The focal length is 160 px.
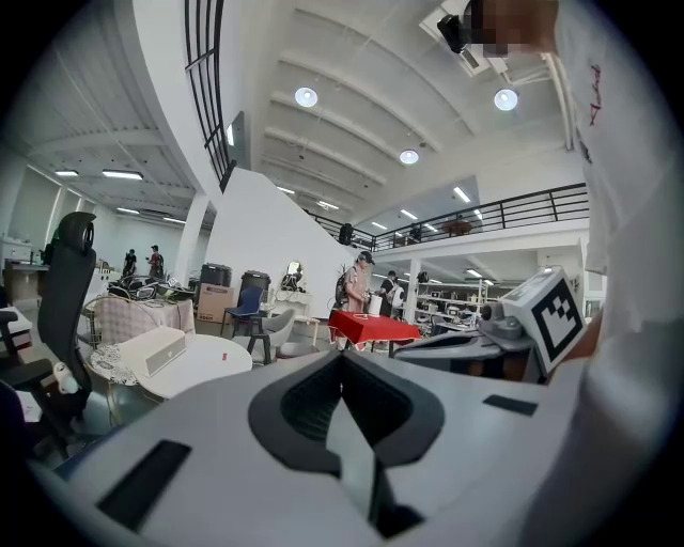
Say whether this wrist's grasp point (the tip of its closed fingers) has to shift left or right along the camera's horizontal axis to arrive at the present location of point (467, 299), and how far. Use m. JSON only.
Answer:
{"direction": "right", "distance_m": 3.245}

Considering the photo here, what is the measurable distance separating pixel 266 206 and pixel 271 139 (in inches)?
140.10

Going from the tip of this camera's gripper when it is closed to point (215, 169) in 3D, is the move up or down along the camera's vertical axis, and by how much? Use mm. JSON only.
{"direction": "up", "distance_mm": 2407}

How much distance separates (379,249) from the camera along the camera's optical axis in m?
7.389

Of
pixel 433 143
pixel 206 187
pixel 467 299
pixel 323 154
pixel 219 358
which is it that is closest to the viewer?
pixel 219 358

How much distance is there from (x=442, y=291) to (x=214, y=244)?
615.2 cm

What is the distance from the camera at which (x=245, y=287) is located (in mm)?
2923

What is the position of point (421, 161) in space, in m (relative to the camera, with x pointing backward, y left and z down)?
(-5.083, -3.044, -4.242)

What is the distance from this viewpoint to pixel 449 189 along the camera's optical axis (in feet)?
16.766

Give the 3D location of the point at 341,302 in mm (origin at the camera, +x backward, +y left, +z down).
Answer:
(-2455, 3, 462)

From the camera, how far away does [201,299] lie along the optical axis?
231.0 centimetres

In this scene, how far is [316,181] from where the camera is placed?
23.181 feet

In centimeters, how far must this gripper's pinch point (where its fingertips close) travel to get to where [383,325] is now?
154.7

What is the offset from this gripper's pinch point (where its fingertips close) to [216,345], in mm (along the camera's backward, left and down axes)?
(-513, 608, 296)

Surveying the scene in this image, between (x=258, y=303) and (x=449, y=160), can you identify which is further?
(x=449, y=160)

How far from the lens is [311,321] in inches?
62.33

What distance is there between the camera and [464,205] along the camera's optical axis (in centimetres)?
587.3

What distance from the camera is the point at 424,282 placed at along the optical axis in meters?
4.747

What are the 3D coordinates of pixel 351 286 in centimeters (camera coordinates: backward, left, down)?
(-239.6, -14.0, 20.9)

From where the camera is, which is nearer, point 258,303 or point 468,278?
point 258,303

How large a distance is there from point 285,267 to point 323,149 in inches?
188.72

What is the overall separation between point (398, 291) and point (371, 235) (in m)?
4.456

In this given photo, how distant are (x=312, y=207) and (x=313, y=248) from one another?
5.163m

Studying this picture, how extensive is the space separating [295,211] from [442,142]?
538.2cm

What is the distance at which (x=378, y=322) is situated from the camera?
1.656 meters

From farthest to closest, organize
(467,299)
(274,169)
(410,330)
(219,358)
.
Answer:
(274,169)
(467,299)
(410,330)
(219,358)

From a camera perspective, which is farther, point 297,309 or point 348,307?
point 297,309
